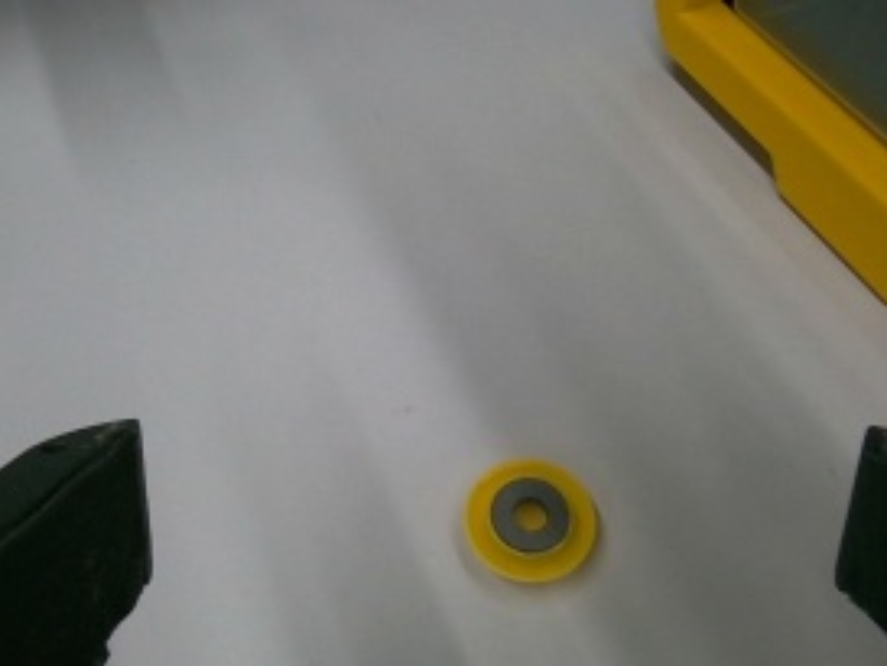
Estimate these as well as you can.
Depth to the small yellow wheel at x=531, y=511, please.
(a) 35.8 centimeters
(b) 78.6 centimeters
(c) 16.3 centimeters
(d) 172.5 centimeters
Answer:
c
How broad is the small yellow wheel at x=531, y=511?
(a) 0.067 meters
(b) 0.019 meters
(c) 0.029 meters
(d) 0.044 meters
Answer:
c
